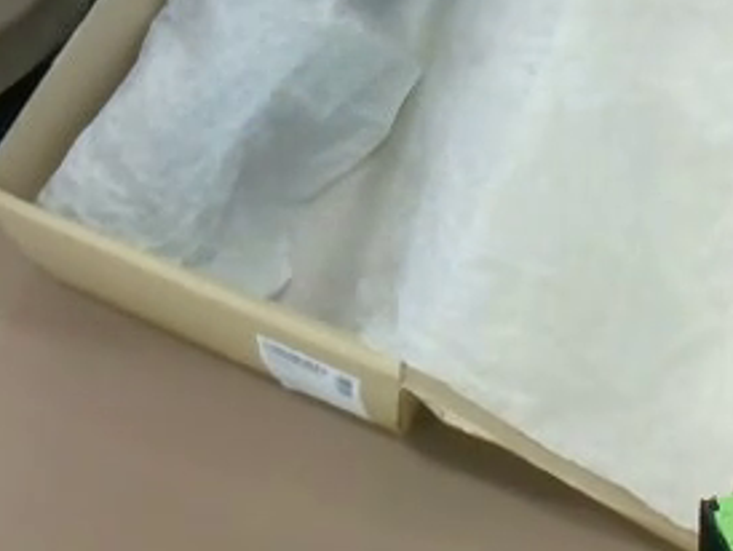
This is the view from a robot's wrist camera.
- Does the camera see point (1, 405) from a shorter distance than the box seen at (199, 295)?
- Nope.
- Can you tell how far point (514, 244) is from the camera in m? Tell me briefly.
- Roughly 0.410 metres from the viewpoint.
- I need to know if point (215, 525) is closer than 0.9 metres to the camera.
- Yep.
- What's the range from the camera to point (49, 477) in m? Tell me briefly.
- The camera is 0.491 metres from point (49, 477).
- In this picture, how far from the camera is point (646, 102) in m? Tell me briefly.
- Depth: 0.455 metres.
- point (188, 252) further than 0.8 metres from cam
- Nope.
- how far away is the box seen at (199, 295) from point (188, 252)
In m, please. Tell me briefly.
- Somewhere around 0.067 metres.
